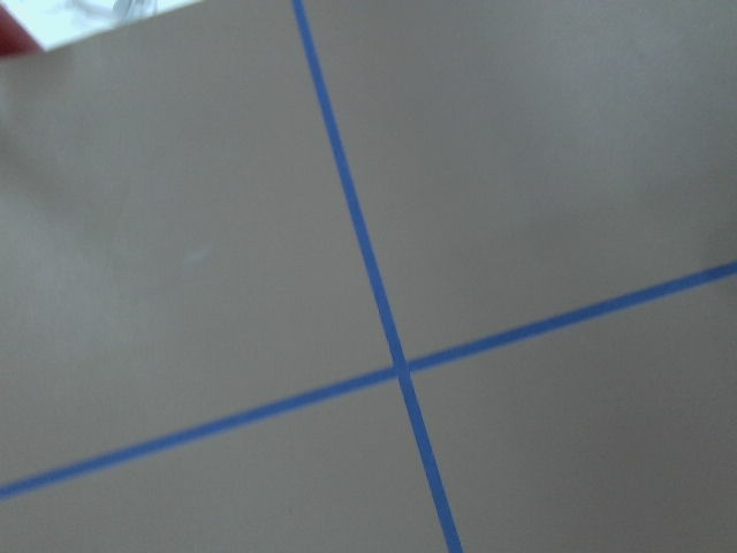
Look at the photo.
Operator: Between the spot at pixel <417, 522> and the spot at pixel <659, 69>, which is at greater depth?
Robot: spot at pixel <659, 69>
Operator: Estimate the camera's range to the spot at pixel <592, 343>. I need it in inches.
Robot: 16.2
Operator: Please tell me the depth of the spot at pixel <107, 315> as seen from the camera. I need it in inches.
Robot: 17.6
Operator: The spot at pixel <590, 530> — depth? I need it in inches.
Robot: 15.1
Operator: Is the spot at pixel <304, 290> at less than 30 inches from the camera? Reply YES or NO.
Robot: YES
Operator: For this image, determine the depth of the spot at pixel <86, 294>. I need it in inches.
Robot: 17.8
